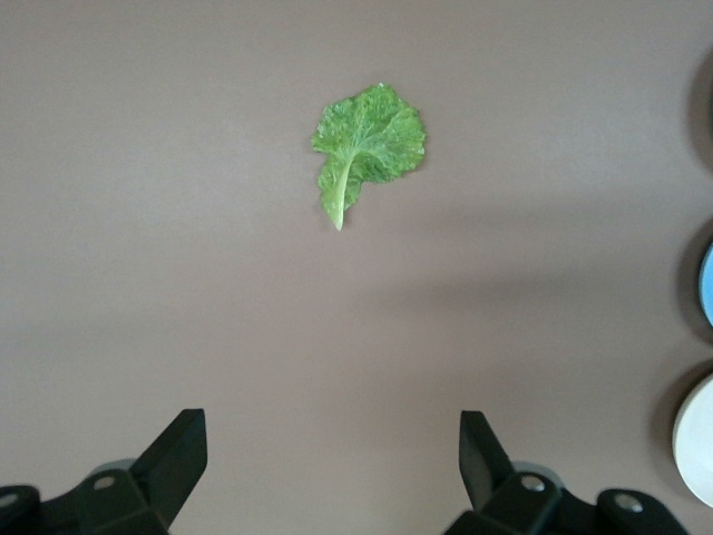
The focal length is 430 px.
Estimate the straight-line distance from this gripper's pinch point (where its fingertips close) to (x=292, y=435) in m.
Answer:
0.462

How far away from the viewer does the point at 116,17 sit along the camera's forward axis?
49.9cm

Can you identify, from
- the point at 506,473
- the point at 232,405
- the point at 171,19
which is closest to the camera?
the point at 506,473

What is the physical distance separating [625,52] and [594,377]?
0.401 m

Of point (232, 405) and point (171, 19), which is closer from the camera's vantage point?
point (171, 19)

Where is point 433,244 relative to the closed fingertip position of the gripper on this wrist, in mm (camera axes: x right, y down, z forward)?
(103, -97, 377)

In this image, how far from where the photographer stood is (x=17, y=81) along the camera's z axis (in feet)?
1.684

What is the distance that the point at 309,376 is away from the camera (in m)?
0.574

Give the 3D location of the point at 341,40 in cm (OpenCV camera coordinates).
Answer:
(-2.2, -27.0, 50.1)

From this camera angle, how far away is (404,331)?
56.1cm

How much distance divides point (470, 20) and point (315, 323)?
40.8 cm

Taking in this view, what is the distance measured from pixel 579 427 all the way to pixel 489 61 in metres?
0.486

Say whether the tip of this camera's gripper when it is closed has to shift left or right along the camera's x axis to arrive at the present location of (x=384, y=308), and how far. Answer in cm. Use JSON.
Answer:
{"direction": "right", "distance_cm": 4.2}

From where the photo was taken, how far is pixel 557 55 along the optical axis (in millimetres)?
500

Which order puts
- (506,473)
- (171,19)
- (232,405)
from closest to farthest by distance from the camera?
(506,473) → (171,19) → (232,405)

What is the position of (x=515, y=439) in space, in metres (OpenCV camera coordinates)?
(0.212, 0.228, 0.586)

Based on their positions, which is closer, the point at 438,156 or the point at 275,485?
the point at 438,156

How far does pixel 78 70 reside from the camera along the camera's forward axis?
51.0 centimetres

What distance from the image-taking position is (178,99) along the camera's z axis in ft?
1.686

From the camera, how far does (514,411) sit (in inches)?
22.79

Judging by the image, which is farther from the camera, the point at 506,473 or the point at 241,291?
the point at 241,291

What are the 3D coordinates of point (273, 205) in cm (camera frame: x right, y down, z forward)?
(-10.7, -8.3, 53.5)

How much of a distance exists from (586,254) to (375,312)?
0.903 ft

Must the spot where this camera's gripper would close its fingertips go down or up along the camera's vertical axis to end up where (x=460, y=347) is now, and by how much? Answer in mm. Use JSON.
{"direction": "down", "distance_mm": 35}

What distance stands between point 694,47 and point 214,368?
27.67 inches

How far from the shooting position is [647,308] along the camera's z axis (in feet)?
1.809

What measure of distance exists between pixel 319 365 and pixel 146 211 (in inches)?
11.56
